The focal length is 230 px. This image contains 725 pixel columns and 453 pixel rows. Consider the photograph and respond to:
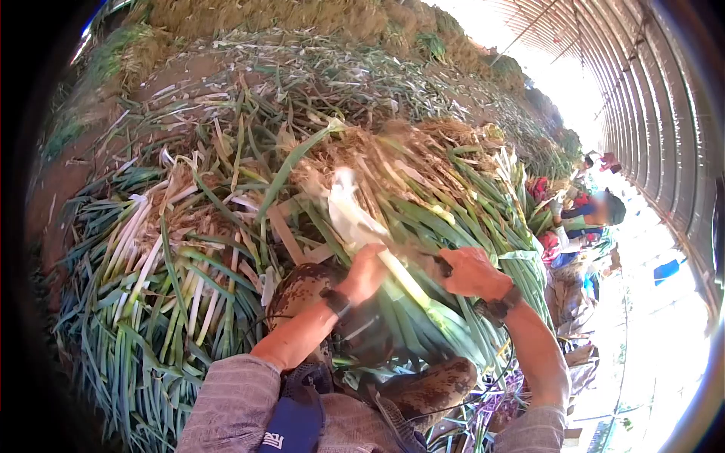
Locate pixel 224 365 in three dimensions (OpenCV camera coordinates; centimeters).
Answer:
(-23.5, 20.6, 25.0)

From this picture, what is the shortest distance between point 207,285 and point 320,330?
488 mm

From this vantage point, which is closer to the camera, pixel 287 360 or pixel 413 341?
pixel 287 360

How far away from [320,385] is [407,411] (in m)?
0.233

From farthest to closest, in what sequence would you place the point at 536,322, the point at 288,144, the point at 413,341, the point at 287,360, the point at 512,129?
1. the point at 512,129
2. the point at 288,144
3. the point at 413,341
4. the point at 287,360
5. the point at 536,322

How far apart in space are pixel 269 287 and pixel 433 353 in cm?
56.3

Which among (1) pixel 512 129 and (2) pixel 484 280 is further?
(1) pixel 512 129

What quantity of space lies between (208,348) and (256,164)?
2.630 ft

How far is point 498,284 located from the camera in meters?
0.341

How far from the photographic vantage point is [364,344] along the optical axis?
0.594m

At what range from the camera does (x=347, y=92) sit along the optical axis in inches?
56.94

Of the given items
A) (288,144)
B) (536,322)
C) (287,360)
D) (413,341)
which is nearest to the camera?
(536,322)

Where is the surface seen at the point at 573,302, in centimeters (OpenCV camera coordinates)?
(195.9, 73.0, 162.8)

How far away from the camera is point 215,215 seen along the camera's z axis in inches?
26.92

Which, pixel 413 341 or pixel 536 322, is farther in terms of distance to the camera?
pixel 413 341

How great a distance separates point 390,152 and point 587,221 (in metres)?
1.456

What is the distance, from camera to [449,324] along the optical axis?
1.727ft

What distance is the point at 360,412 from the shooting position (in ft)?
1.036

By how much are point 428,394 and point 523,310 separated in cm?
32.6

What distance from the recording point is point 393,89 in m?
1.751

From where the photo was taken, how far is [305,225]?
3.099 ft

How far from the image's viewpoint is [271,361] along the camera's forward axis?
0.308 meters

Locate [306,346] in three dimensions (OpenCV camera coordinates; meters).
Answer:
(-0.130, 0.210, 0.369)
